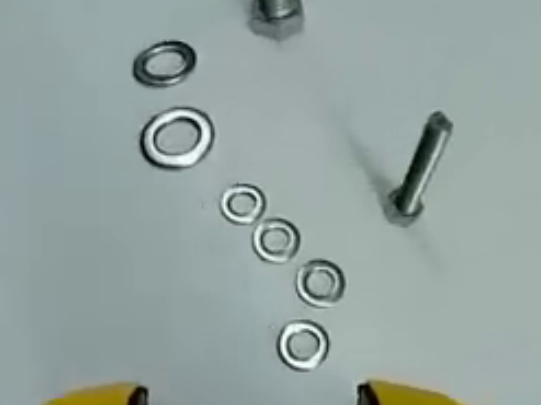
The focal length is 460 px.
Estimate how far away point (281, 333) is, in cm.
16.7
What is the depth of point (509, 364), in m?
0.148
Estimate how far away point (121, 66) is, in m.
0.252
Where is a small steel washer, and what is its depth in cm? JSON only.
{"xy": [171, 160], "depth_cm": 21.2}
